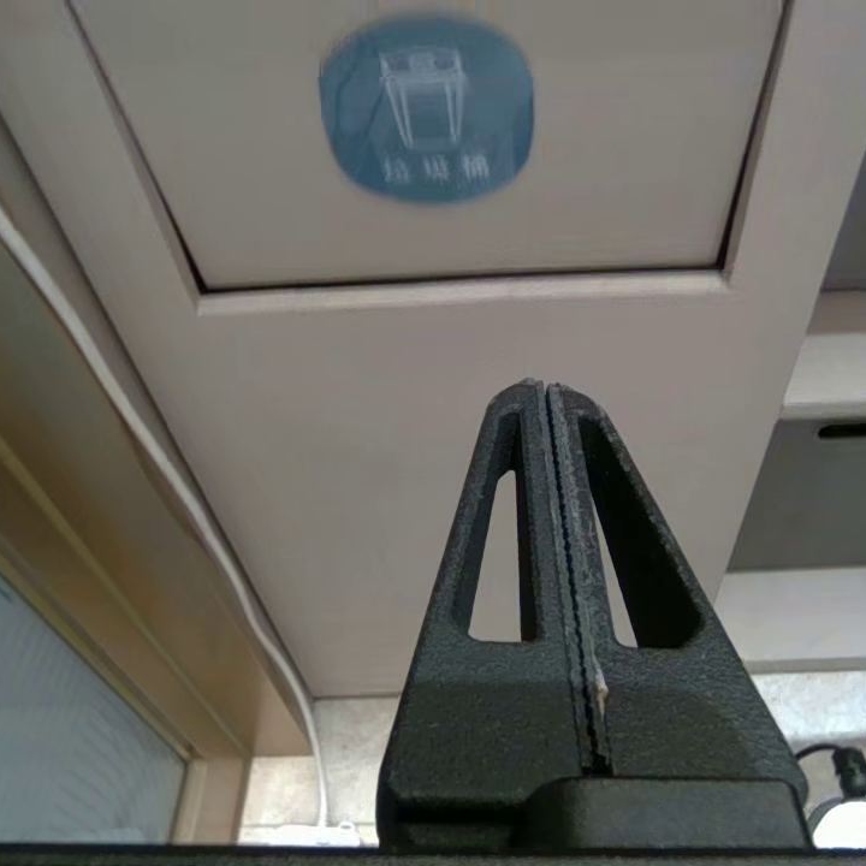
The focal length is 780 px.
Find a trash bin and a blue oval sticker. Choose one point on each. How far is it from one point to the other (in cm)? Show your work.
Trash bin: pixel (852, 473), depth ~ 72.6 cm
Blue oval sticker: pixel (423, 76), depth ~ 34.2 cm
Difference in the image plane ~ 42.0 cm
Depth difference = 72.6 - 34.2 = 38.4 cm
Distance = sqrt(difference in the image plane**2 + depth difference**2) = sqrt(42.0**2 + 38.4**2) = 56.9 cm
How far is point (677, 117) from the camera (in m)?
0.358
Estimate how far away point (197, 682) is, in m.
0.688
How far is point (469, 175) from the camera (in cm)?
38.5
